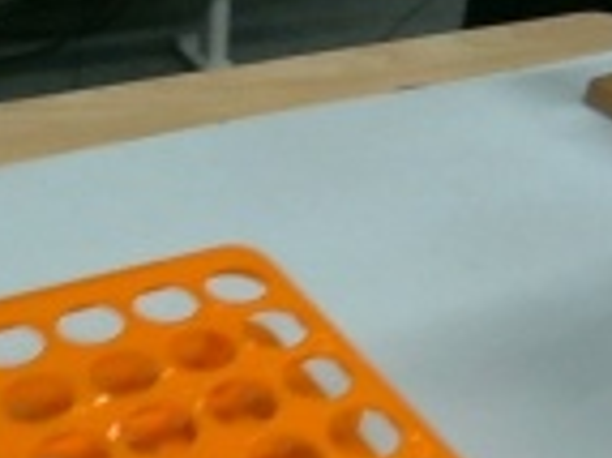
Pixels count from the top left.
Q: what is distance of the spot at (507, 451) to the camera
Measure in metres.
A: 0.296 metres
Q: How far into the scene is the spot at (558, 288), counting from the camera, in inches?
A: 14.8 inches
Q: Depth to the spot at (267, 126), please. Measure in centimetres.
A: 46.8 centimetres
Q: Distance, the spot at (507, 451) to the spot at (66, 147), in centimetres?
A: 27.8 centimetres
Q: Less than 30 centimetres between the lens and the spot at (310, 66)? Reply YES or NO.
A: NO
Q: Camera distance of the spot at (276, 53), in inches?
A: 85.2 inches
